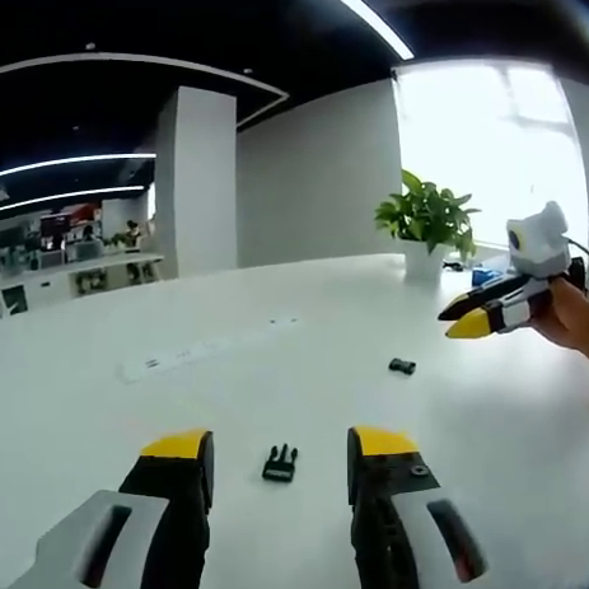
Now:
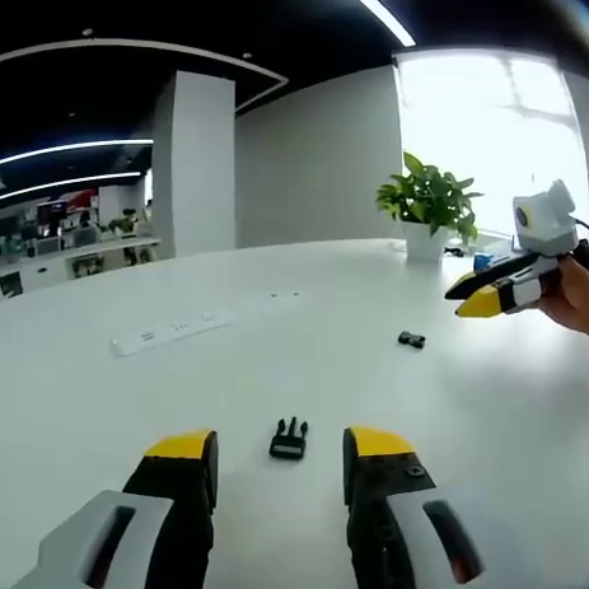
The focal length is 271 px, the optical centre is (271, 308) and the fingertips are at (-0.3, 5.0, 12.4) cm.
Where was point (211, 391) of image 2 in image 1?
[210, 417]
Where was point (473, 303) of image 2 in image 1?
[463, 325]
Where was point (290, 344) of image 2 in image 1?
[286, 371]
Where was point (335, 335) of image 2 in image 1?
[329, 361]
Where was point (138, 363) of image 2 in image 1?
[141, 388]
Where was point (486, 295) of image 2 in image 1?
[476, 318]
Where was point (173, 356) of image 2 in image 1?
[175, 382]
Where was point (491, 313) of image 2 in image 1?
[481, 334]
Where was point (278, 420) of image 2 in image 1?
[271, 447]
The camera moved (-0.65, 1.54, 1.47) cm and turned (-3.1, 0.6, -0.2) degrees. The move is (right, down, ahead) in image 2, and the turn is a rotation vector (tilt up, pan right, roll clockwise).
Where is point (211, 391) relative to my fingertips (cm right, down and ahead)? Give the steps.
Match in image 1: (210, 417)
Lens distortion: small
Corrected for the turn = (210, 417) rotated by (3.1, -0.6, 0.2) degrees = (208, 400)
Shift in y = 400 - 391 = 9 px, too small to triangulate
Depth ≈ 20.1 cm
Right of the camera ≈ -4.7 cm
Down from the camera ≈ 6.5 cm
From the fingertips = (right, down, depth) - fingertips = (-4.7, 6.5, 20.1) - (-0.3, 5.0, 12.4) = (-4.4, 1.5, 7.7) cm
Is that point where the fingertips would close? no
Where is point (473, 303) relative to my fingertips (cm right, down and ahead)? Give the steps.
Match in image 1: (463, 325)
Lens distortion: too large to triangulate
Depth ≈ 21.4 cm
Right of the camera ≈ 20.1 cm
Down from the camera ≈ -0.5 cm
From the fingertips = (right, down, depth) - fingertips = (20.1, -0.5, 21.4) - (-0.3, 5.0, 12.4) = (20.4, -5.5, 9.0) cm
Is that point where the fingertips would close? no
